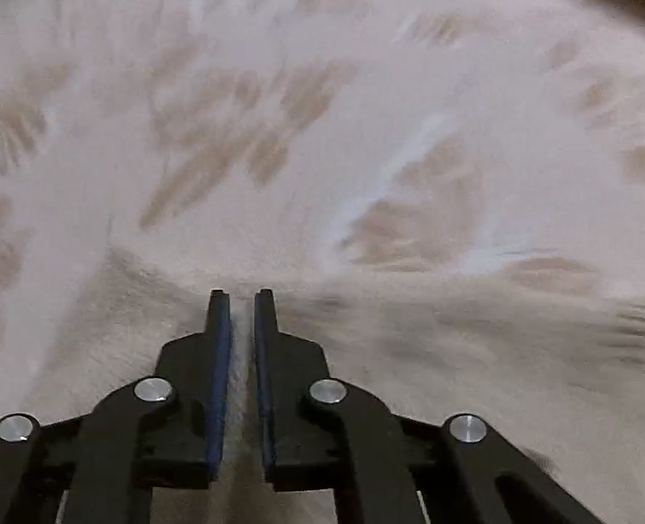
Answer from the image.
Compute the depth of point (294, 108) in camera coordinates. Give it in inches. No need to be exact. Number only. 8
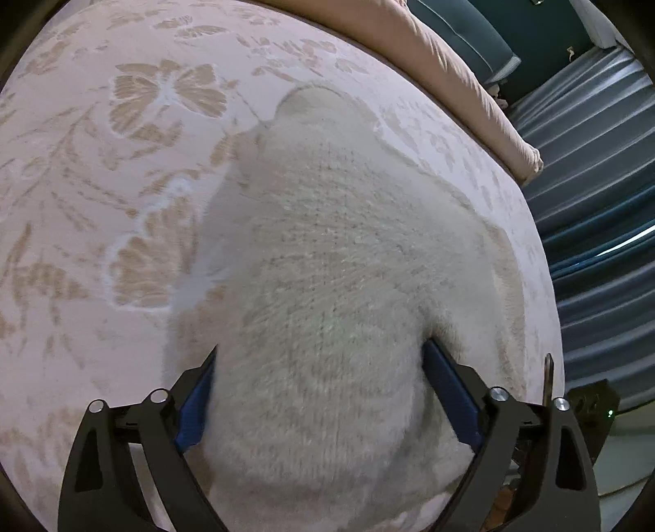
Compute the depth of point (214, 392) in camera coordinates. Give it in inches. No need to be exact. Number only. 3
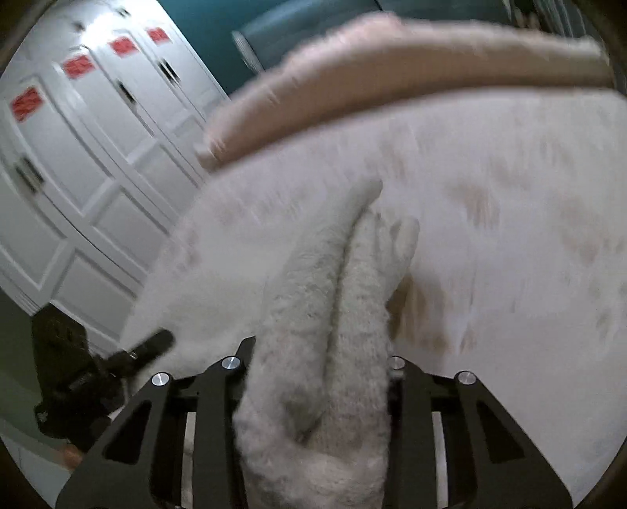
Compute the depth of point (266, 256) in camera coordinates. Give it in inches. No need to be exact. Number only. 13
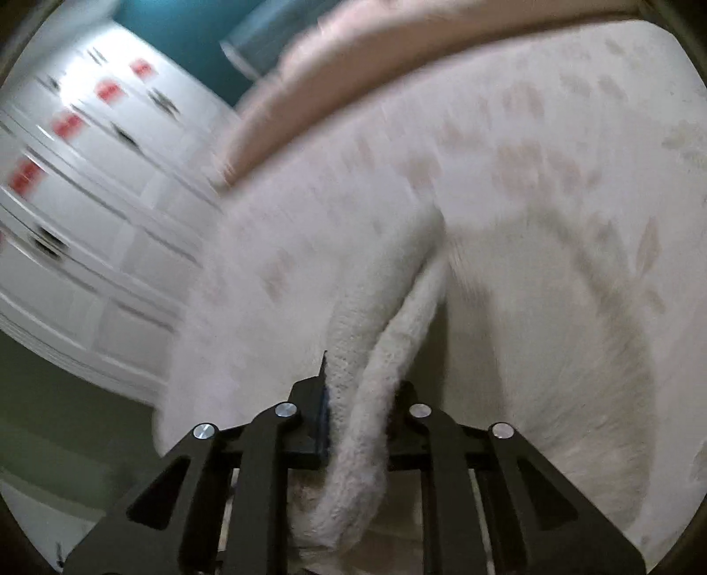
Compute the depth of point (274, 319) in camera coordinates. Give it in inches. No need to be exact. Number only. 14
